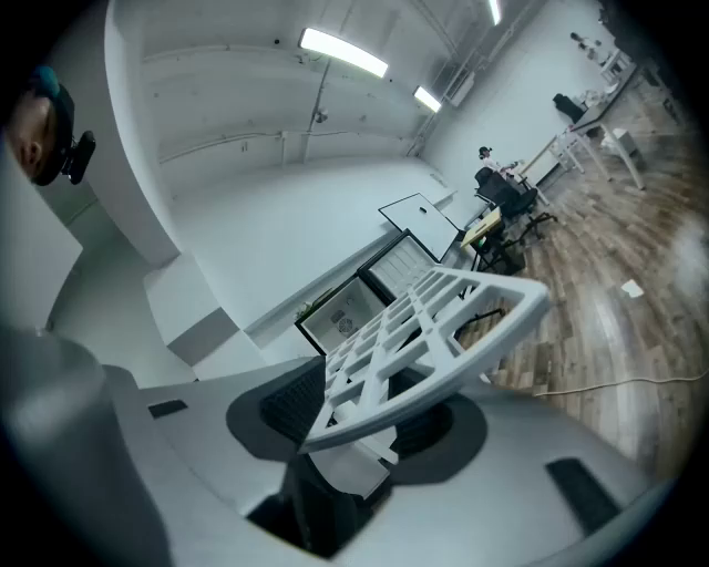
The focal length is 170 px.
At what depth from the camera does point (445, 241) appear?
198.4 cm

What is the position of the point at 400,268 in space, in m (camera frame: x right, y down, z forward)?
(0.241, -0.065, 0.865)

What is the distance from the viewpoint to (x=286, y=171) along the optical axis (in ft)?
5.875

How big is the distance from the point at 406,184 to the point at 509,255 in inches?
80.46

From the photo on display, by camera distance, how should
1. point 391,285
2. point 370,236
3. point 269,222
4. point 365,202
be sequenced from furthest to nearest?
point 365,202 > point 370,236 > point 269,222 > point 391,285

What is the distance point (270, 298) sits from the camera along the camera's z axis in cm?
108.7

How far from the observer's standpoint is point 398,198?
2.314 metres

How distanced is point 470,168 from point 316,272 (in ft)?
14.794

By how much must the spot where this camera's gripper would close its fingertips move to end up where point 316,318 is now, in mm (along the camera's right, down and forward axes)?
(-185, 133, 698)

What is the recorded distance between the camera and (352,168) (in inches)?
91.59

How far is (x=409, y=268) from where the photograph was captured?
87.4 cm

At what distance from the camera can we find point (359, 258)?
1.617m

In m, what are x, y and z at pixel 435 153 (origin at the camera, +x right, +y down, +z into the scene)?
(2.108, -3.326, 3.482)

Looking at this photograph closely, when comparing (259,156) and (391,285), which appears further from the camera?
(259,156)

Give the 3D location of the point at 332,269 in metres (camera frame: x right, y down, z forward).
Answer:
(-0.186, -0.095, 1.396)

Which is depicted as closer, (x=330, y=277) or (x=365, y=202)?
(x=330, y=277)

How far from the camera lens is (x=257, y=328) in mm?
1089

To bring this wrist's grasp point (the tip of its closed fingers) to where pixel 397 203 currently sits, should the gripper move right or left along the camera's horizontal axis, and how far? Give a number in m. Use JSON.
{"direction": "right", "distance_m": 0.534}

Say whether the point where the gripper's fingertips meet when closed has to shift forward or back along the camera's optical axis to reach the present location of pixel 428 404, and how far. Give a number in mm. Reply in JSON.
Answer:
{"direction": "back", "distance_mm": 53}

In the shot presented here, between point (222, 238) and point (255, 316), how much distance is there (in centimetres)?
73.5

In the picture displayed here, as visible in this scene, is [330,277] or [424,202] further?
[424,202]

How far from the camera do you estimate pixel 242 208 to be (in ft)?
4.379

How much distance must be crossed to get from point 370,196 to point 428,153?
3.262 meters

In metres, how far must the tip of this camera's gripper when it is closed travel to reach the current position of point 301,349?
1.181

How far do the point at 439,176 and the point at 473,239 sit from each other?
121.59 inches

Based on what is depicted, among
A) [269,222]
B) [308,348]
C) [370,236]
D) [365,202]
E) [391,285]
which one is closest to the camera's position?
[391,285]

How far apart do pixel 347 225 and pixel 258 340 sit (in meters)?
1.317
